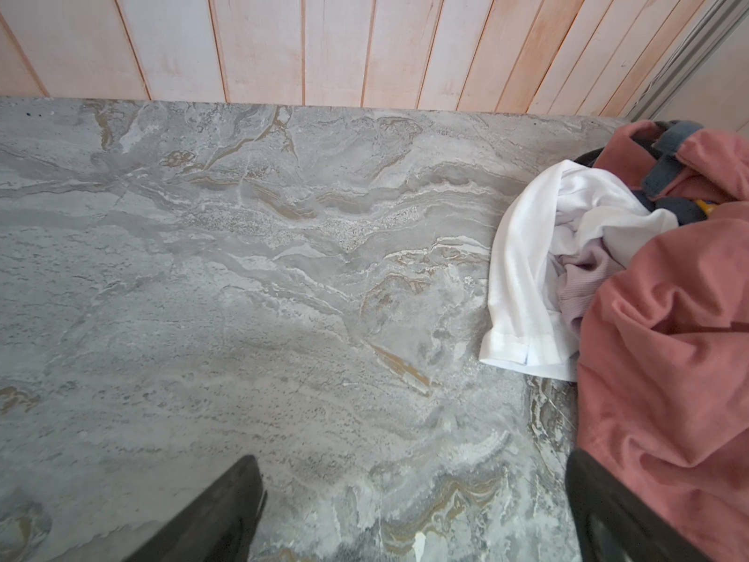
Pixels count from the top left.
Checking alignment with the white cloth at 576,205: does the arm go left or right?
right
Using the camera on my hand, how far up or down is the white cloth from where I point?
up by 2.3cm
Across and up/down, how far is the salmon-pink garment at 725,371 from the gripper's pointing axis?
right by 18.3cm; down by 3.4cm
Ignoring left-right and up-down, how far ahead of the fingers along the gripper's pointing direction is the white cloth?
21.7cm
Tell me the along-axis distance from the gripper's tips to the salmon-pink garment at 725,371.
7.9cm
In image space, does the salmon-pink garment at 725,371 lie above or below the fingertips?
above
